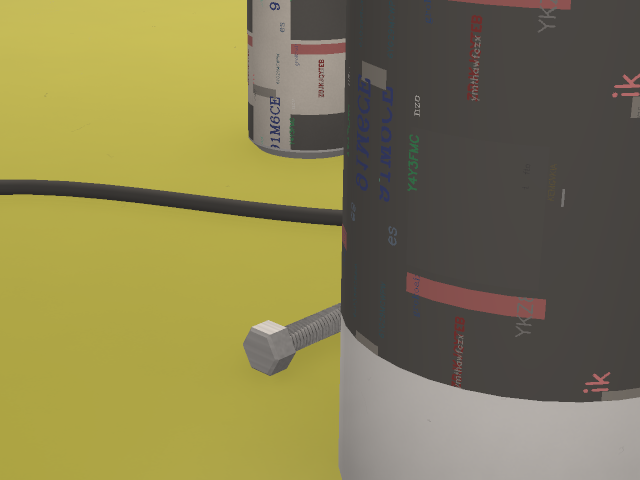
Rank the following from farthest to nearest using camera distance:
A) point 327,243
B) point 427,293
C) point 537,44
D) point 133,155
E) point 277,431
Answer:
point 133,155
point 327,243
point 277,431
point 427,293
point 537,44

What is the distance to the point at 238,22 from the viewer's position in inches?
32.42

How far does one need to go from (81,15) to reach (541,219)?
0.670 metres

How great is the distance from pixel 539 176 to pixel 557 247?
1.4 centimetres

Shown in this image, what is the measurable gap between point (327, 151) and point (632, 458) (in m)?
0.296

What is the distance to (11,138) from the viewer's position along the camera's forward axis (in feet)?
1.805

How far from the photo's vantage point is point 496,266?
22.9cm

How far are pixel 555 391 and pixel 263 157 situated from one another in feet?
1.007

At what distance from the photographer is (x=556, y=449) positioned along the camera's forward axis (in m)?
0.239

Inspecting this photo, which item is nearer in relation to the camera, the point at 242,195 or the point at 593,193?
the point at 593,193

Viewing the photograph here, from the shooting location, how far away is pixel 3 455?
291mm

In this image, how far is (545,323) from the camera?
0.754 feet

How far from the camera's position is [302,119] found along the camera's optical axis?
515 millimetres

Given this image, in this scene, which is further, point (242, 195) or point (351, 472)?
point (242, 195)

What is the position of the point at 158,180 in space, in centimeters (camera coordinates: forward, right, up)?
(49.4, -6.6, 2.4)

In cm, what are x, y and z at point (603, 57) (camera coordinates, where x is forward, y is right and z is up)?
(21.2, 4.9, 3.2)

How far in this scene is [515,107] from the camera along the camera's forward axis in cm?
21.7
